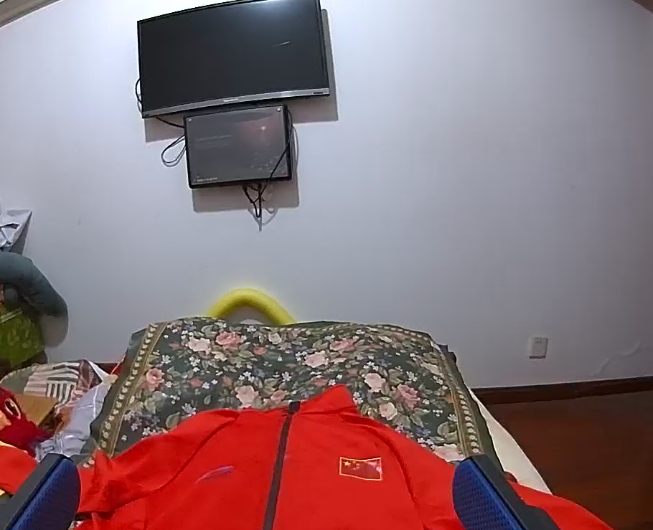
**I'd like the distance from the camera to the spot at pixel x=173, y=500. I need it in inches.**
Around 20.2 inches.

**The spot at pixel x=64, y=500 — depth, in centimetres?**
Estimated at 8.1 centimetres.

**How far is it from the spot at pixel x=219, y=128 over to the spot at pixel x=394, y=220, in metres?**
Straight line: 0.745 metres.

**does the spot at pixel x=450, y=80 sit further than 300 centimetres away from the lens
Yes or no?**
no

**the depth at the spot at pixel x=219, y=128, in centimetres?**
Close to 157.6 centimetres.

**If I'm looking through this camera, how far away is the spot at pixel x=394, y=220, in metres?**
Its depth is about 1.708 metres.

